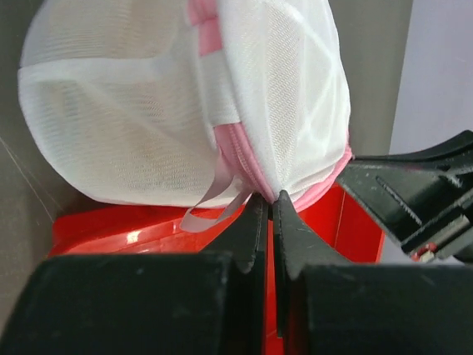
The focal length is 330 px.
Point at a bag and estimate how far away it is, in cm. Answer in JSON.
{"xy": [234, 67], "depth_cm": 11.9}
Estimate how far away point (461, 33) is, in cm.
55.0
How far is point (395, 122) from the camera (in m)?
0.64
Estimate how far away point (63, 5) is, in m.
0.19
